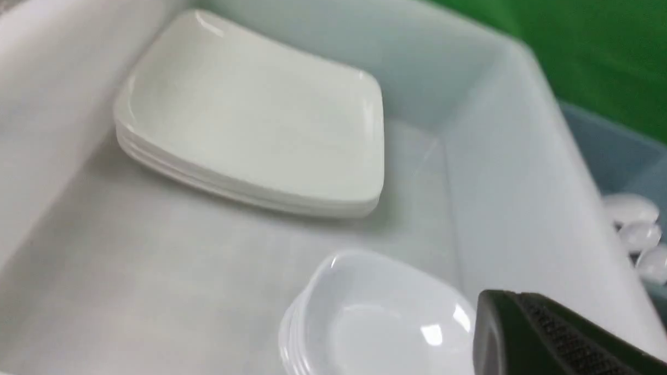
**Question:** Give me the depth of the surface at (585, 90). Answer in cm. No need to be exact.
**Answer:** roughly 62 cm

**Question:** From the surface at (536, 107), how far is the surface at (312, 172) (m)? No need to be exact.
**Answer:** roughly 0.21 m

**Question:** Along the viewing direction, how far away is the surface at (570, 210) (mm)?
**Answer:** roughly 359 mm

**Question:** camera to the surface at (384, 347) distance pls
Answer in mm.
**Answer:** roughly 322 mm

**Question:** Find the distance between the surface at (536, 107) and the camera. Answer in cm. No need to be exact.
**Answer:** roughly 46 cm

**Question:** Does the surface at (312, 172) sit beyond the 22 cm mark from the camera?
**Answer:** yes

